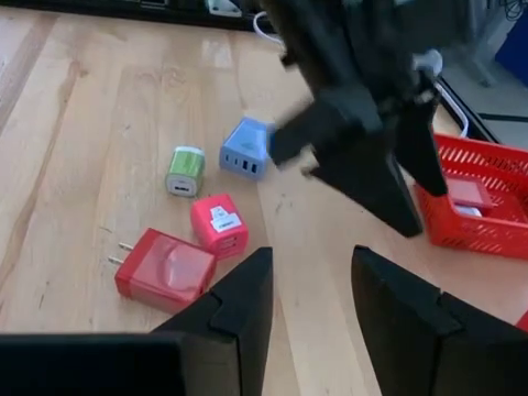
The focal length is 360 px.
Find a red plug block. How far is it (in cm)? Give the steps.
Position in the image: (163, 276)
Endpoints: (147, 304), (172, 238)
Apparent size = √((172 − 147)² + (304 − 238)²) = 71 px
Actual size ≈ 4.6 cm
Depth = focal length × actual size / apparent size = 360 × 4.6 / 71 = 23.3 cm
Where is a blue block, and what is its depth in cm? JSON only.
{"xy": [244, 147], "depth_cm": 33.0}
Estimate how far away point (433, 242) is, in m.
0.329
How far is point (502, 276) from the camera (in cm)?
31.9
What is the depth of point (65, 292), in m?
0.239
